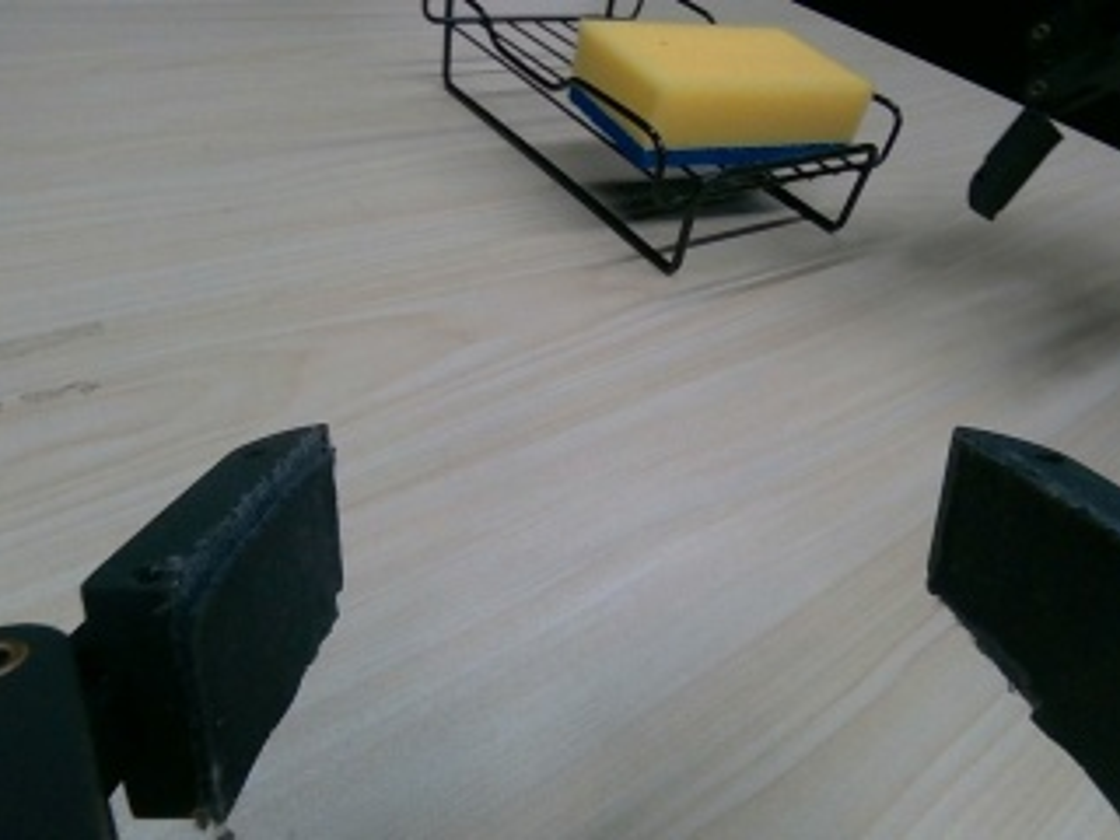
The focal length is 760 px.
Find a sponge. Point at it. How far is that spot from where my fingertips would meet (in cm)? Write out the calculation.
Where the fingertips would meet: pixel (635, 470), depth ≈ 11.4 cm
Sponge: pixel (736, 92), depth ≈ 29.4 cm
Forward = object depth - fingertip depth = 29.4 - 11.4 = 18.0 cm
Right of the fingertips ≈ 5.5 cm
Down from the fingertips ≈ -13.5 cm
Total distance = √(forward² + right² + down²) = √(18.0² + 5.5² + (-13.5)²) = 23.2 cm
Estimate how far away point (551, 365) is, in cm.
25.8
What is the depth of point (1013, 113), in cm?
54.2
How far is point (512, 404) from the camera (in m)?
0.24
